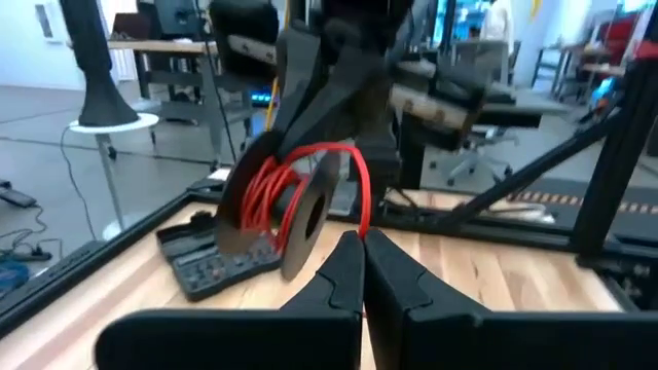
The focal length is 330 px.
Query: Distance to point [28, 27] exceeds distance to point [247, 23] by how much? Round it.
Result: 4.1 m
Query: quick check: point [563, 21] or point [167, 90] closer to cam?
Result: Point [167, 90]
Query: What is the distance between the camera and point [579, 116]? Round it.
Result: 4.4 m
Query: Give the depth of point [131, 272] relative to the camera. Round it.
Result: 0.5 m
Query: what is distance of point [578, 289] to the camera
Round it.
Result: 0.5 m
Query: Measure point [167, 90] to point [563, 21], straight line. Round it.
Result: 4.9 m
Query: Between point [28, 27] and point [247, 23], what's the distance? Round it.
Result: 6.0 m
